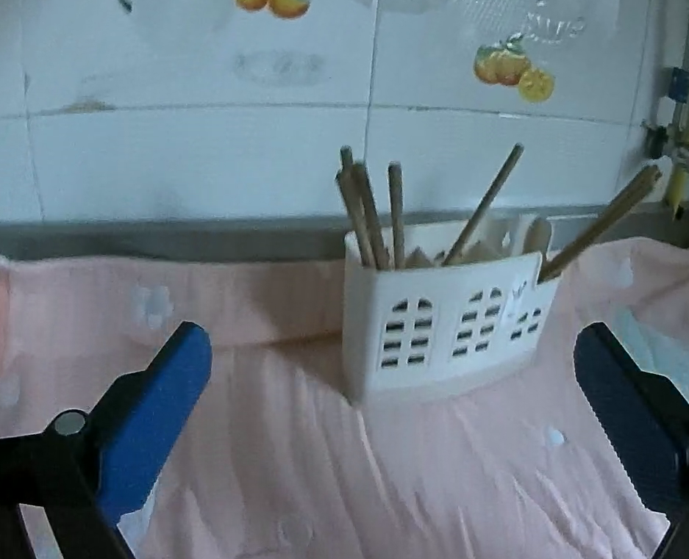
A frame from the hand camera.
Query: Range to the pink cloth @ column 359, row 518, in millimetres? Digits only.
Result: 292
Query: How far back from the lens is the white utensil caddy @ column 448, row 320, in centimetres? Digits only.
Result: 35
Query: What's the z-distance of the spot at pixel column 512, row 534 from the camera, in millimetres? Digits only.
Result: 275
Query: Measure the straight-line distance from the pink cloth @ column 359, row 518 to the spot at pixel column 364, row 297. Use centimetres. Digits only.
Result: 16
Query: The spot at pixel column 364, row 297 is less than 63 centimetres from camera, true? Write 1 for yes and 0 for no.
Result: 1
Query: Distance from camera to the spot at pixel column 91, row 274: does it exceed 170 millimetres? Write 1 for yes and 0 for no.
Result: 1
